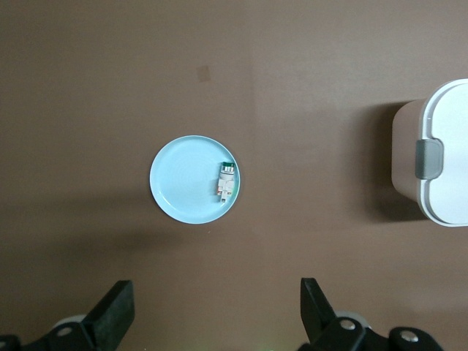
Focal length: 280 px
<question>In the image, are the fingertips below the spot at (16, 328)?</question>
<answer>No.</answer>
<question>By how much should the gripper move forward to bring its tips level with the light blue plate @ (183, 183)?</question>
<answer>Roughly 43.3 centimeters ahead of the tips.</answer>
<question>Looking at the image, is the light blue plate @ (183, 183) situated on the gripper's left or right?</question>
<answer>I'm going with left.</answer>
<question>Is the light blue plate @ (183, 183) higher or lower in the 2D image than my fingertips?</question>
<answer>In the 2D image, the light blue plate @ (183, 183) appears higher than the fingertips.</answer>
